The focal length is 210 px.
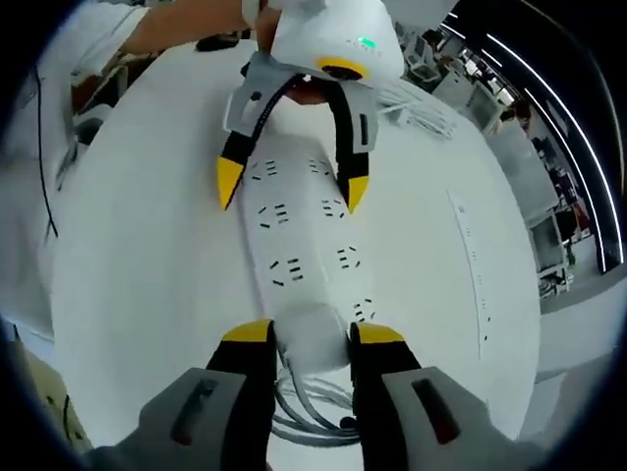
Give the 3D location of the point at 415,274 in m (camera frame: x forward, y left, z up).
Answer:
(0.220, -0.119, -0.046)

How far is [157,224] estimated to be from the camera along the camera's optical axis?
15.5 cm

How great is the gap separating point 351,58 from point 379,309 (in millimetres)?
205

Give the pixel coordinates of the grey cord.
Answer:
(313, 417)

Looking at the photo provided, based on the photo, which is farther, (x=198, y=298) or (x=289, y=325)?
(x=198, y=298)

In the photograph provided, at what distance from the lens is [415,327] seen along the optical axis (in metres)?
0.196

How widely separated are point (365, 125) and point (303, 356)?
0.168 m

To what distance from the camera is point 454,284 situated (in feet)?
0.774

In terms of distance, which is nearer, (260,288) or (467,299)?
(260,288)

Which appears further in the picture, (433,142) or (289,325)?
(433,142)

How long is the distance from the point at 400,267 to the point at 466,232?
0.181 m

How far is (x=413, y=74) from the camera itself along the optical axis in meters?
2.038

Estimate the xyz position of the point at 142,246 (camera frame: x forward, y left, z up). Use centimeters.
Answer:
(14.3, 15.8, -1.0)

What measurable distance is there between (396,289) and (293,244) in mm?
126

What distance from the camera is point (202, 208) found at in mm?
174

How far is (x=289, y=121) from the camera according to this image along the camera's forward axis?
0.245 meters

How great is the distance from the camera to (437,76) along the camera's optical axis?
1760 millimetres

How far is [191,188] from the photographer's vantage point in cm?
17.7
